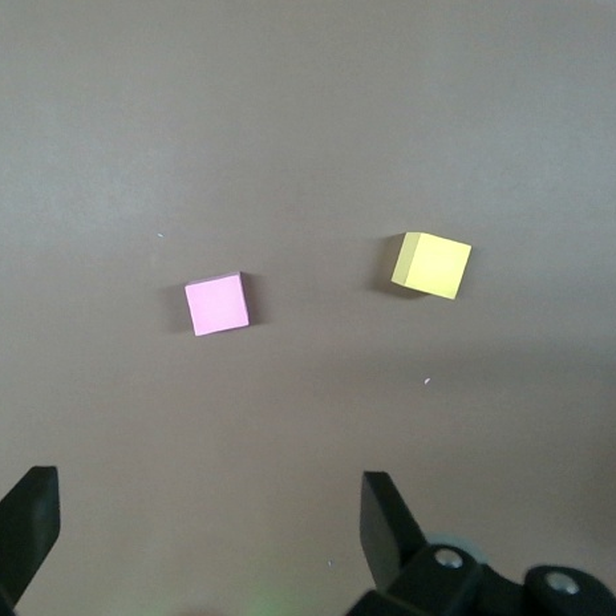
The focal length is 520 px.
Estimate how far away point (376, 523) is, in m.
0.13
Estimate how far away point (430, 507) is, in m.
0.68
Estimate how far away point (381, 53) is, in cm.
60.5
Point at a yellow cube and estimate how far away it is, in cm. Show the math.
Pixel: (434, 264)
Edge pixels: (398, 255), (462, 273)
Size in pixels = sqrt((462 - 398)^2 + (273 - 255)^2) = 66 px
True size ≈ 7.4 cm
Distance = focal length * true size / size in pixels = 520 * 7.4 / 66 = 58.3 cm
